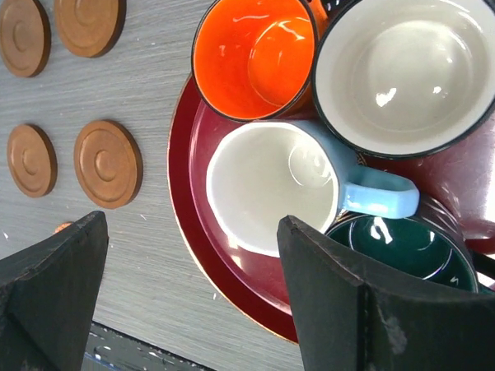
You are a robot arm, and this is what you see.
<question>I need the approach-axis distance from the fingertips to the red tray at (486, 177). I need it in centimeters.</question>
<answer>approx. 7 centimeters</answer>
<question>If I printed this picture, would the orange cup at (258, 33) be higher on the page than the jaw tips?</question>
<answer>yes</answer>
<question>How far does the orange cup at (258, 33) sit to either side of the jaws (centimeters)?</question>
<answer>right by 5 centimeters</answer>
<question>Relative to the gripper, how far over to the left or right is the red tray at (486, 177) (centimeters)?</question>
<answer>right by 20 centimeters</answer>
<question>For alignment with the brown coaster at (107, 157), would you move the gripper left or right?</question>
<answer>left</answer>
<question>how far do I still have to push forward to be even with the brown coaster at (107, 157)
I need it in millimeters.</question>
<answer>approx. 217 millimeters</answer>
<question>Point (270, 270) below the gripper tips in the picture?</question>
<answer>yes</answer>
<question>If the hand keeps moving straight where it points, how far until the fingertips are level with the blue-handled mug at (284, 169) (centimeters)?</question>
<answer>approx. 11 centimeters</answer>
